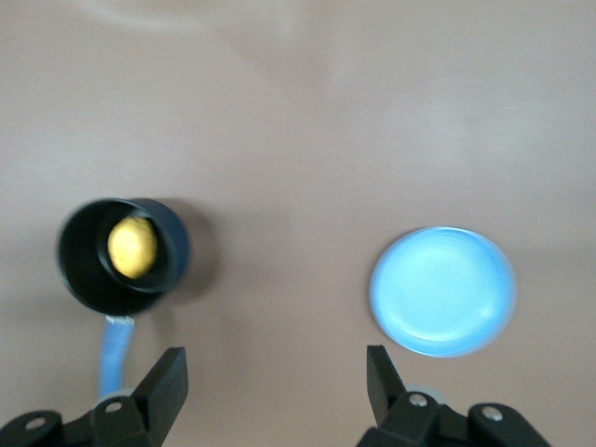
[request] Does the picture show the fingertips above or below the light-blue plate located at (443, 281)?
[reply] below
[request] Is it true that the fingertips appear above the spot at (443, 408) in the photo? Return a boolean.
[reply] true
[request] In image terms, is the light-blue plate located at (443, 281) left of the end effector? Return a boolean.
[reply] false
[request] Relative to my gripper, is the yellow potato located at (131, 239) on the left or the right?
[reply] left
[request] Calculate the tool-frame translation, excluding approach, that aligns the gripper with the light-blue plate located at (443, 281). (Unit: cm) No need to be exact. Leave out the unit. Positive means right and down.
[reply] (23, 7)
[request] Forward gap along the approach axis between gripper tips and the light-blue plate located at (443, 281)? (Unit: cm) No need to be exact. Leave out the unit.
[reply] 37
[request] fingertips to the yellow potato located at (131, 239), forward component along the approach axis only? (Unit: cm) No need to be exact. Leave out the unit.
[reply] 36
